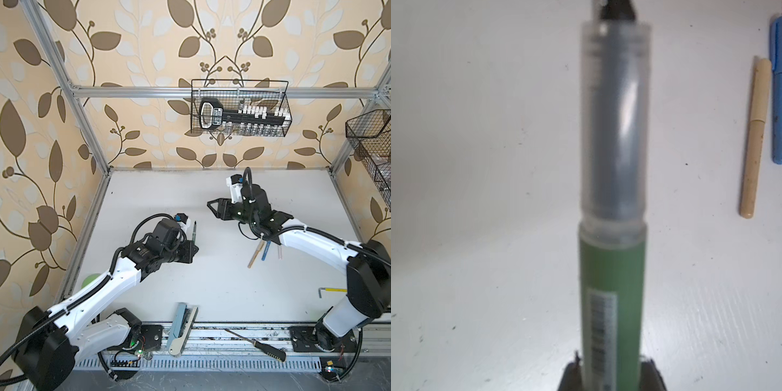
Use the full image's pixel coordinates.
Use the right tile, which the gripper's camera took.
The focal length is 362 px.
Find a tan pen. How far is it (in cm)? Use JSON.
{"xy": [753, 136], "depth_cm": 31.4}
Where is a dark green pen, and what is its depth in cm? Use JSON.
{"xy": [611, 292], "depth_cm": 6.2}
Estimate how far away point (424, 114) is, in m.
0.207
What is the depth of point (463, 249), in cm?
20.7
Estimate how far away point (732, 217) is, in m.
0.299
